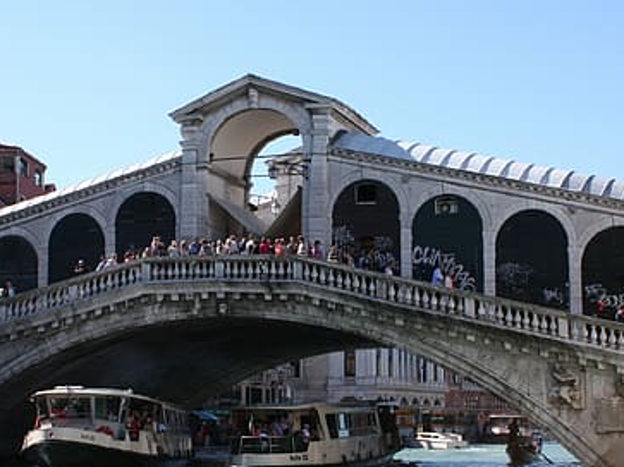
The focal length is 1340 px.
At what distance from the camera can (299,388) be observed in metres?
63.4

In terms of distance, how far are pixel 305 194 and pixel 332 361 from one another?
32952 mm

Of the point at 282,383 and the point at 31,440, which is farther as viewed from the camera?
the point at 282,383

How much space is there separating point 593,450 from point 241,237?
1239 cm

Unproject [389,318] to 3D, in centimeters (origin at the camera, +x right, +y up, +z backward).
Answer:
(159, -176, -2764)

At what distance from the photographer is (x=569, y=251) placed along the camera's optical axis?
30.1 m

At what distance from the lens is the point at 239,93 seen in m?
32.9

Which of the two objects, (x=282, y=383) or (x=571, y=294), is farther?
(x=282, y=383)

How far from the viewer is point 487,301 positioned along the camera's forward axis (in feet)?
88.5

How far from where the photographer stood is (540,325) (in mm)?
26532

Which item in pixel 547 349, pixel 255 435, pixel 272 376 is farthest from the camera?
pixel 272 376

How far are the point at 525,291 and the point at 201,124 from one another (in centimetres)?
913

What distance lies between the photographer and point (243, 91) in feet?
108

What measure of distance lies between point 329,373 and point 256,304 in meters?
35.1

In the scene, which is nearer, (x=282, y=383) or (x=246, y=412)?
(x=246, y=412)

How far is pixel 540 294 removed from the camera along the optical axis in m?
30.3

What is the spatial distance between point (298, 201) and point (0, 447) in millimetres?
11054

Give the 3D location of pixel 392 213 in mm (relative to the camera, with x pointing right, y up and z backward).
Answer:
(1918, 469, -31879)

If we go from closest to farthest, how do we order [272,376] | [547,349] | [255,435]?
[547,349], [255,435], [272,376]

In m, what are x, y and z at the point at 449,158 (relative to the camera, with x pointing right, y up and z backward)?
(3.24, 1.77, -31.70)

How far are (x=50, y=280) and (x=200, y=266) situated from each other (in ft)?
24.7

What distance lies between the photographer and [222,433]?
181 feet

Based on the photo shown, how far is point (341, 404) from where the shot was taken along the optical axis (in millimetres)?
33099
